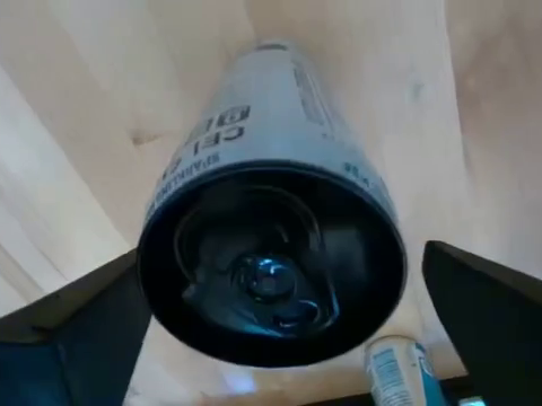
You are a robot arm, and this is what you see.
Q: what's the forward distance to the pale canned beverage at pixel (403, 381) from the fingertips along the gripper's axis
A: Around 10.7 centimeters forward.
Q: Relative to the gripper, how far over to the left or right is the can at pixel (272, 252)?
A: From here, 0.6 centimeters to the left.
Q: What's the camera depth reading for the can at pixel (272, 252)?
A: About 8.3 centimeters.
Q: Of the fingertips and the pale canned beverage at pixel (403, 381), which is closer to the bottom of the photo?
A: The pale canned beverage at pixel (403, 381) is nearer the bottom of the photo than the fingertips.
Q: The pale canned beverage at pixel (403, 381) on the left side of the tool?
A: No
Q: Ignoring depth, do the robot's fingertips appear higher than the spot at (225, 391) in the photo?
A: Yes.
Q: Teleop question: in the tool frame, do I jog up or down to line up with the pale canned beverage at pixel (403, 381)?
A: It's down.
